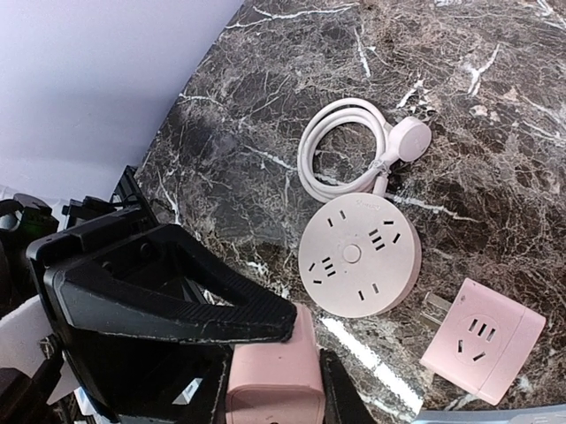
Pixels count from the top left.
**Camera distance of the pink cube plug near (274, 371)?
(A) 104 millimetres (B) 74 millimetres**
(B) 74 millimetres

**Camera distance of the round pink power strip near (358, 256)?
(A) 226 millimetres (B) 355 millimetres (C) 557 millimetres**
(A) 226 millimetres

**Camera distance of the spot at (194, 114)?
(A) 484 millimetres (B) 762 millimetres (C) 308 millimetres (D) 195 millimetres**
(A) 484 millimetres

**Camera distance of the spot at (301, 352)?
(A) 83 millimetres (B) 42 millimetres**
(A) 83 millimetres

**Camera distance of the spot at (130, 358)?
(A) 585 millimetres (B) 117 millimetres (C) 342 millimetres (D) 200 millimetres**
(B) 117 millimetres

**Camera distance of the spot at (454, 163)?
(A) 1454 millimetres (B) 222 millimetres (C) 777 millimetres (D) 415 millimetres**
(B) 222 millimetres

